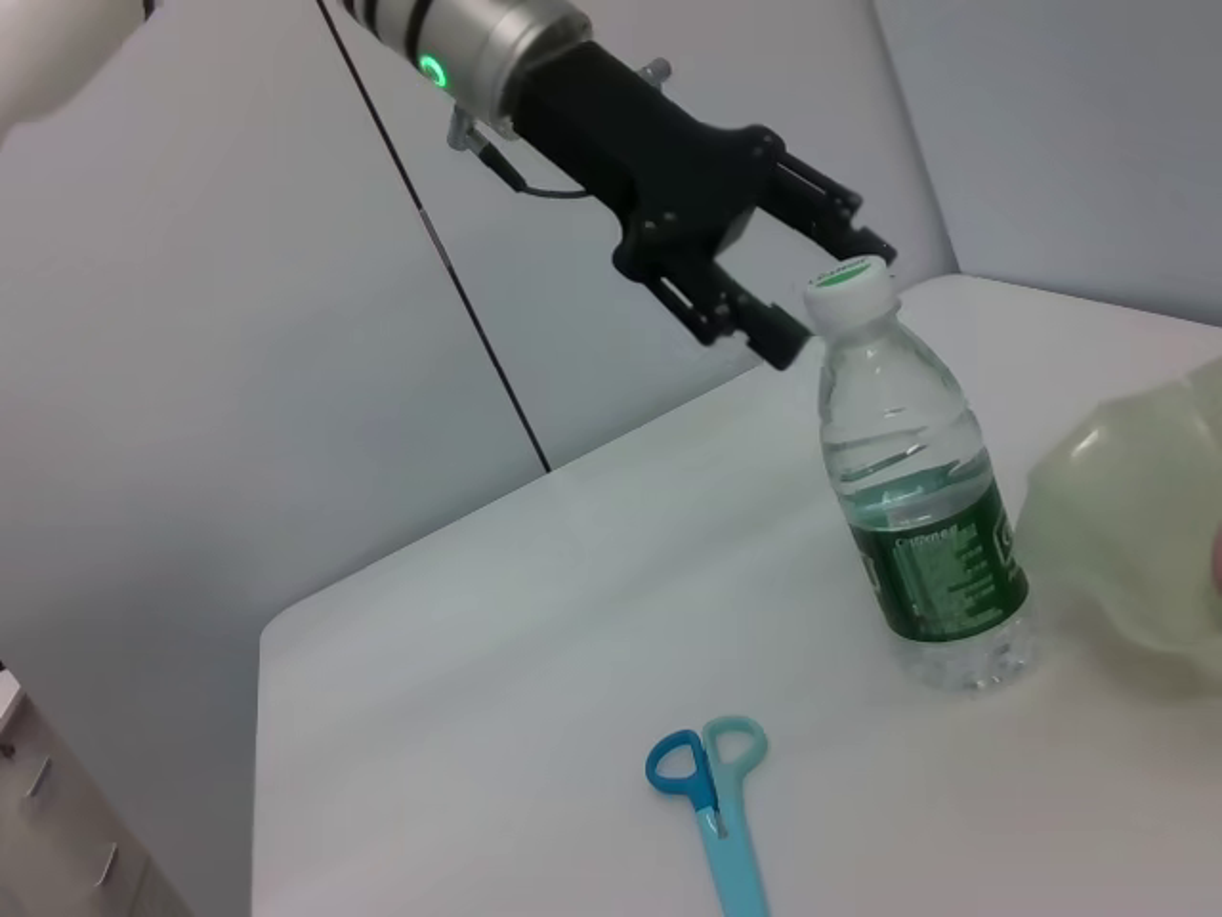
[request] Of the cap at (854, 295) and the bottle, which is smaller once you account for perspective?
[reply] the cap
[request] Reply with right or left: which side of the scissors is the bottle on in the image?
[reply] right
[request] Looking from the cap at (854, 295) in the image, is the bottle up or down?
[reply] down
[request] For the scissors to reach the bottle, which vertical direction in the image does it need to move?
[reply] up
